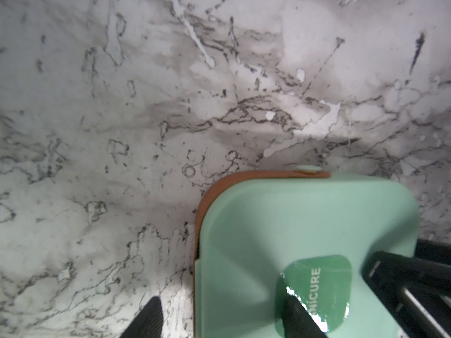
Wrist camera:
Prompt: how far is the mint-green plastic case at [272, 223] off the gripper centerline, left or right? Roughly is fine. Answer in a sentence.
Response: With respect to the gripper tips, the lateral displacement of the mint-green plastic case at [272, 223] is 21 mm to the right.

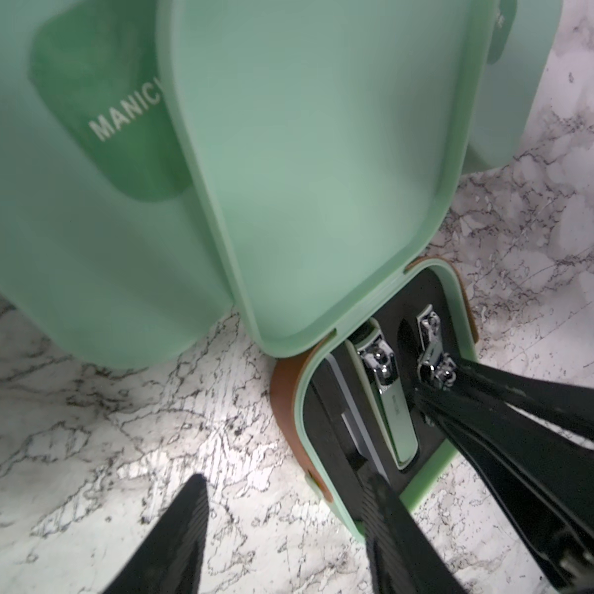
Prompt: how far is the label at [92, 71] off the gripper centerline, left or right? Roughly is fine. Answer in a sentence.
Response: With respect to the gripper tips, the lateral displacement of the label at [92, 71] is 40 mm to the left.

